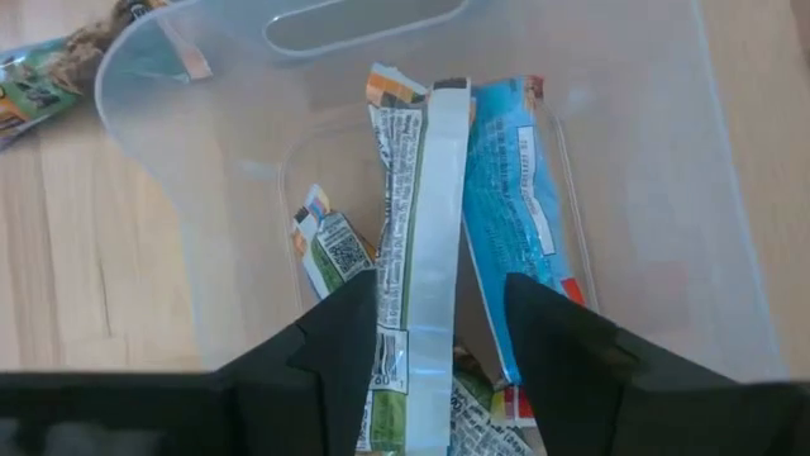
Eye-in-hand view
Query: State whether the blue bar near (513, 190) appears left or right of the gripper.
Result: right
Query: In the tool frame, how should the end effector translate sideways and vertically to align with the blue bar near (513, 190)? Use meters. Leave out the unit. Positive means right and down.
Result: 0.022, -0.022
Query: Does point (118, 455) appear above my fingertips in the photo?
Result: no
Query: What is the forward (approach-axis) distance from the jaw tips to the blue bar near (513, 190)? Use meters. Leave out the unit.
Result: 0.027
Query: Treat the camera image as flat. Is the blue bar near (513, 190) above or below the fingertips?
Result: above
